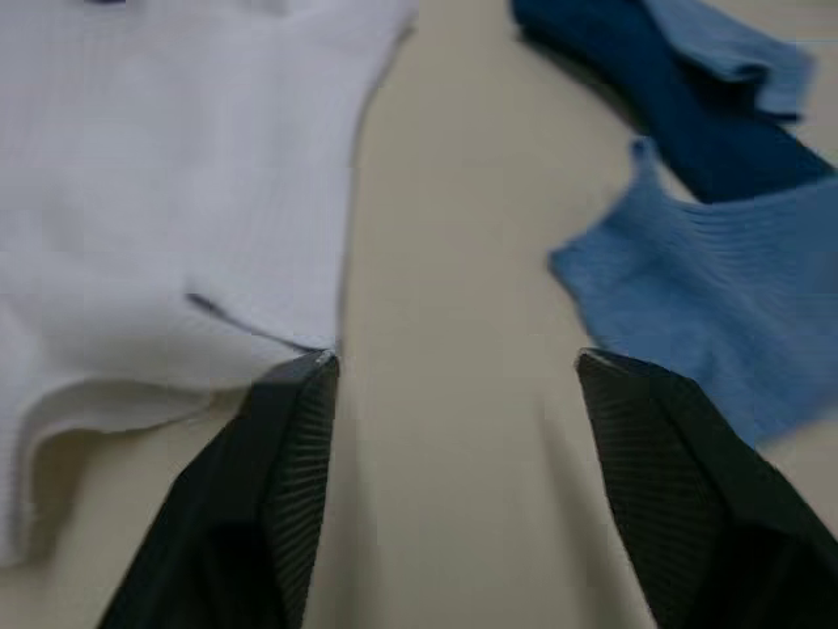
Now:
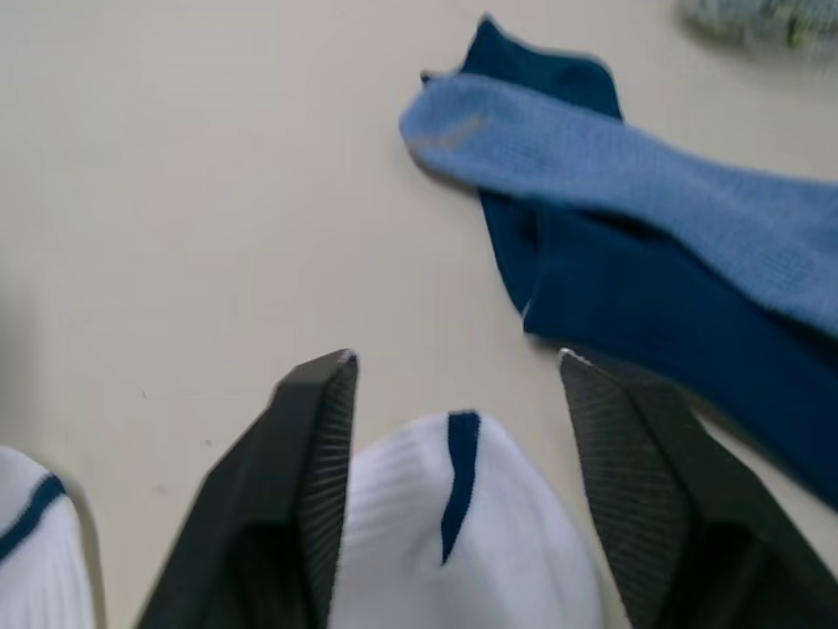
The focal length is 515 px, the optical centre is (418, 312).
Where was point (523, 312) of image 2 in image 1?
[514, 6]
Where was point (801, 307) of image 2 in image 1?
[703, 50]
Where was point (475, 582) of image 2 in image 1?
[433, 106]
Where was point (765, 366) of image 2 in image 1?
[664, 70]
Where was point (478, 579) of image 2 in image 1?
[435, 106]
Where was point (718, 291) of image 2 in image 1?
[652, 22]
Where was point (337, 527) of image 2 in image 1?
on the gripper
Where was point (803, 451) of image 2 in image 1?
[667, 123]
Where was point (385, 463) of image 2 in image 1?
[392, 37]
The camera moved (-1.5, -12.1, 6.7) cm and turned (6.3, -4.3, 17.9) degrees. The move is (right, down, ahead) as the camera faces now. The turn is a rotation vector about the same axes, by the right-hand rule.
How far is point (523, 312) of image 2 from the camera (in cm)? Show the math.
Same point in image 1: (514, 6)
Lens distortion: small
Without the rotation = (514, 6) rotated by (-6.3, 4.3, -17.9) degrees = (461, 56)
Disparity in y = 56 - 312 = -256 px
Pixels from centre = 56 - 312 = -256 px
Depth = (focal length · move down - pixels from centre · move ahead) / disparity = (515 · (-12.1) - (-256) · 6.7) / (-256) = (-6231.5 - (-1715.2)) / (-256) = -4516.3 / (-256) = 17.6 cm
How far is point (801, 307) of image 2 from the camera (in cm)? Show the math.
Same point in image 1: (703, 50)
Lens distortion: small
Without the rotation = (703, 50) rotated by (-6.3, 4.3, -17.9) degrees = (651, 31)
Disparity in y = 31 - 307 = -276 px
Pixels from centre = 31 - 312 = -281 px
Depth = (focal length · move down - pixels from centre · move ahead) / disparity = (515 · (-12.1) - (-281) · 6.7) / (-276) = (-6231.5 - (-1882.7)) / (-276) = -4348.8 / (-276) = 15.8 cm
